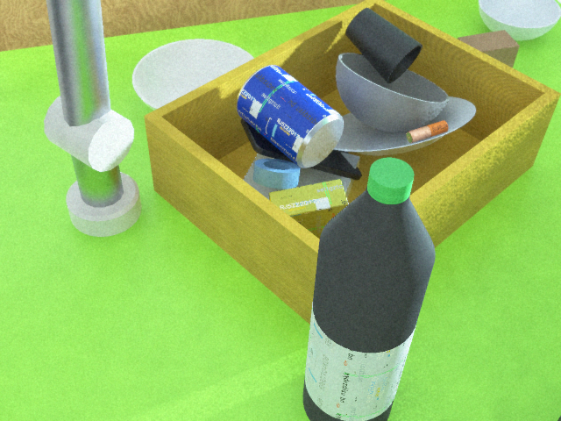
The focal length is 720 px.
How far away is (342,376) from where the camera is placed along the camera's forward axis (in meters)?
0.605

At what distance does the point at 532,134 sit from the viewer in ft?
2.894

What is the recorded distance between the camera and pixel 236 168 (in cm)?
93.4

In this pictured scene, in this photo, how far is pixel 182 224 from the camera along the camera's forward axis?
869 mm

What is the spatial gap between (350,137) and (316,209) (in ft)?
0.646

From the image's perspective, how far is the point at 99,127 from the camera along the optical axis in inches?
29.19

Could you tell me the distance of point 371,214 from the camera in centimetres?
50.0

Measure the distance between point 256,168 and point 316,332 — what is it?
0.854 feet

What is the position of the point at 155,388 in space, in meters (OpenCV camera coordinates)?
(-0.124, 0.177, 0.717)

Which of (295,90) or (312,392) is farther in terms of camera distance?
(295,90)

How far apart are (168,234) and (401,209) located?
1.383 feet

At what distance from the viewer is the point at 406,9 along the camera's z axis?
4.007 feet

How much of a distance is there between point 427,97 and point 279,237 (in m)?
0.347

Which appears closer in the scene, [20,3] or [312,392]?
[312,392]

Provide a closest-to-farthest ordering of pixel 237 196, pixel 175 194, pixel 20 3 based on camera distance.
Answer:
pixel 237 196, pixel 175 194, pixel 20 3

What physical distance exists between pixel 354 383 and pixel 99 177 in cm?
37.6

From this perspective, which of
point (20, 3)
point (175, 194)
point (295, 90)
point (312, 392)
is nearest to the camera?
point (312, 392)

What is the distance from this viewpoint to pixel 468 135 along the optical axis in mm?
994

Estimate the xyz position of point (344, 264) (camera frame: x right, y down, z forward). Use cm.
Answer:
(4.6, 3.9, 51.9)

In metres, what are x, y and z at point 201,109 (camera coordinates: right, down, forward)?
(-0.095, -0.121, 0.862)

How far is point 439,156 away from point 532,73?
0.868ft

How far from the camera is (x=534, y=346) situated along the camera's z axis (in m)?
0.765
